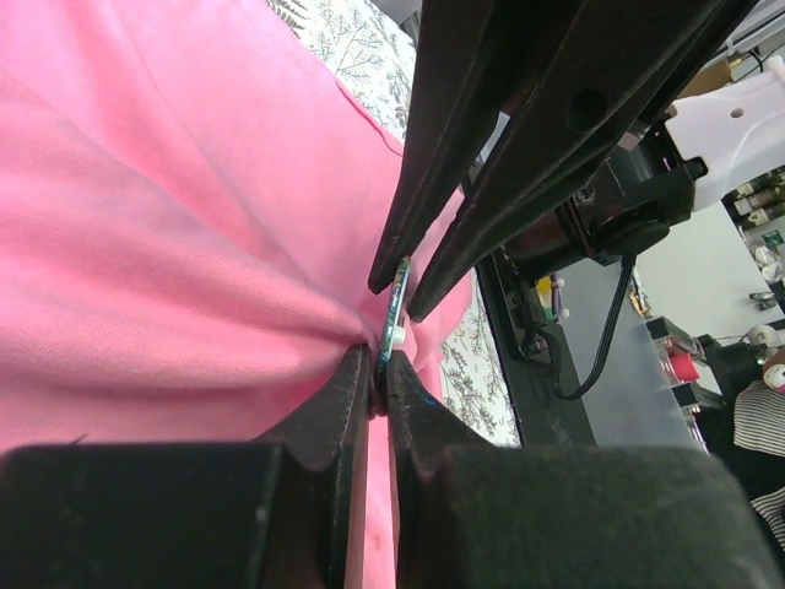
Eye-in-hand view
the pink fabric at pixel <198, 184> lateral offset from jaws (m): 0.074 to the left
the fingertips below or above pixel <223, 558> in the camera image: above
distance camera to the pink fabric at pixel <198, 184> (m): 0.194
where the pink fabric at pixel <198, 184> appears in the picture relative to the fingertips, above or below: above
